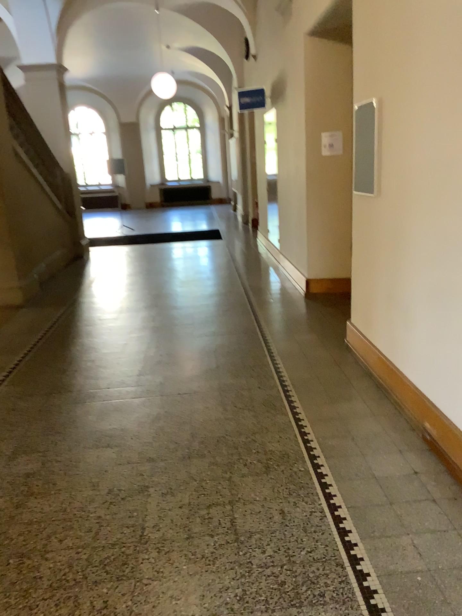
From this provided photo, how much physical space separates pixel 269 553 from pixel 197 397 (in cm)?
153

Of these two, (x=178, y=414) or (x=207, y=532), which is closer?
(x=207, y=532)

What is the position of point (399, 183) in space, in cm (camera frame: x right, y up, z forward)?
(98, 68, 294)

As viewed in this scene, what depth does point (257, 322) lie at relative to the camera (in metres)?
4.92

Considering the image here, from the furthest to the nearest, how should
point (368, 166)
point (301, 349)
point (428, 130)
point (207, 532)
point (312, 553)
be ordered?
point (301, 349), point (368, 166), point (428, 130), point (207, 532), point (312, 553)

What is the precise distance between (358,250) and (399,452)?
1.52 meters

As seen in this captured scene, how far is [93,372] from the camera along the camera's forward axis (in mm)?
3955

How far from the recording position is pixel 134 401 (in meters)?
3.44

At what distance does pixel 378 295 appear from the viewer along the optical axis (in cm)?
348

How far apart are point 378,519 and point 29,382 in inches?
108

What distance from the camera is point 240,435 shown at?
2938 millimetres

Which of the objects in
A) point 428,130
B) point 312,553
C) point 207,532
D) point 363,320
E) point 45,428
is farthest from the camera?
point 363,320

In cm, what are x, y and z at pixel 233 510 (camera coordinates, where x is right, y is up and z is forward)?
(2, -94, 230)

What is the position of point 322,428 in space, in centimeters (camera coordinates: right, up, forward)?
(53, -73, 296)

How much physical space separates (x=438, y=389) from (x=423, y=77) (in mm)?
1552

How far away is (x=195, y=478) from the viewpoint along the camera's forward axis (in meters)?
2.56

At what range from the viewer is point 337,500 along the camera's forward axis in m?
2.32

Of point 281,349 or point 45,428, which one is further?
point 281,349

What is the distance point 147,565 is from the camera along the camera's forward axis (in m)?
2.01

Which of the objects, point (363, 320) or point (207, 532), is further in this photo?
point (363, 320)

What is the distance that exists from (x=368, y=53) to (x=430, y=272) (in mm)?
1645

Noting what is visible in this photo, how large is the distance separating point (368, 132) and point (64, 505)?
2840 mm

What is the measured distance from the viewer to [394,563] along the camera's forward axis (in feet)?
6.37
